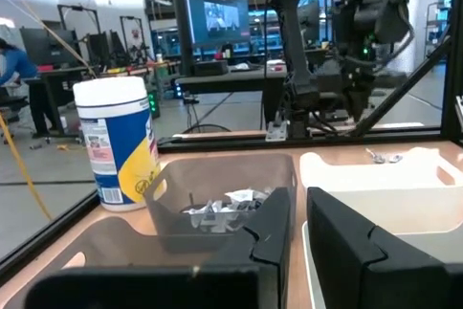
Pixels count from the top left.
The left/right displacement of the grey bin at (201, 178) relative to the tool tip is 0.11 m to the left.
Only counting the approach direction, the grey bin at (201, 178) is forward of the fingertip plane by 0.34 m.
